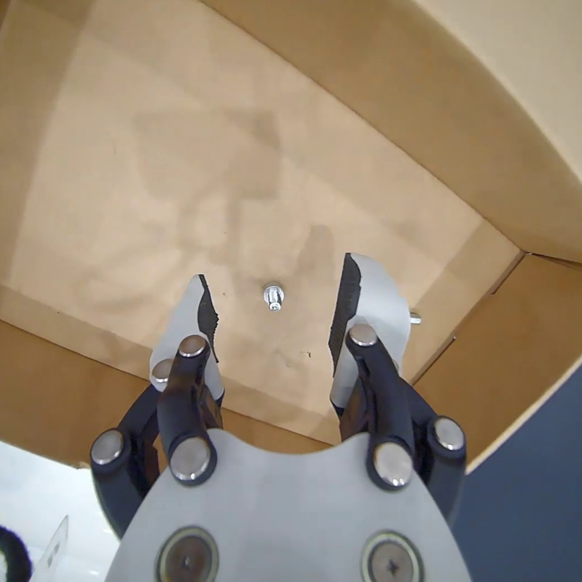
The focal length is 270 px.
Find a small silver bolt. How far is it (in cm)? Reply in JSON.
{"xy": [274, 298], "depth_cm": 15.7}
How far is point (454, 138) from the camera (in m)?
0.106
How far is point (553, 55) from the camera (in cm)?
8.5
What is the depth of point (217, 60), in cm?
11.8
